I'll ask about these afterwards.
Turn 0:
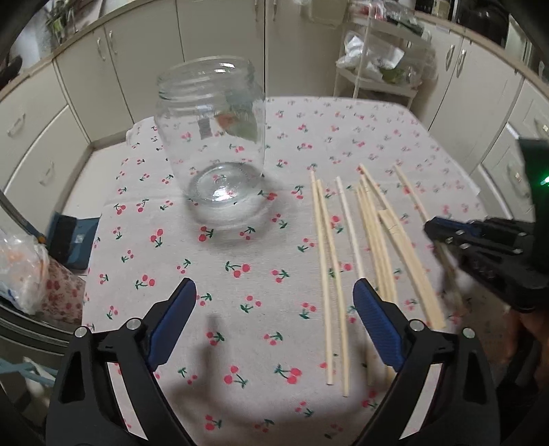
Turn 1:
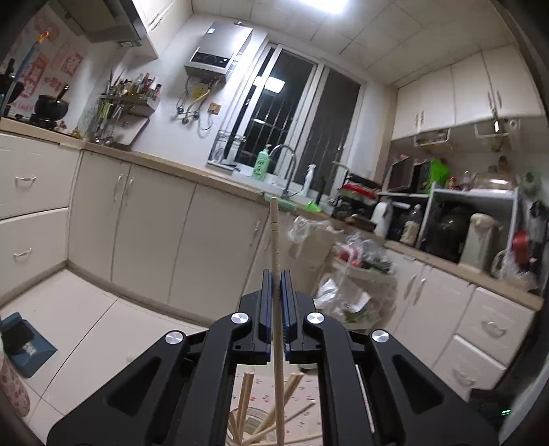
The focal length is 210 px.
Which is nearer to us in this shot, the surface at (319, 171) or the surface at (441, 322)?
The surface at (441, 322).

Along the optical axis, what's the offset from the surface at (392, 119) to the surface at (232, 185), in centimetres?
About -60.4 cm.

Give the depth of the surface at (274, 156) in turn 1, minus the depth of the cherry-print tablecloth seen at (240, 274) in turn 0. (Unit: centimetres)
149.2 cm.

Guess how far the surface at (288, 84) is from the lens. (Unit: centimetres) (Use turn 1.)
About 157.7 cm.

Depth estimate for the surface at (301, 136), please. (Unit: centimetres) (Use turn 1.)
About 163.7 cm.

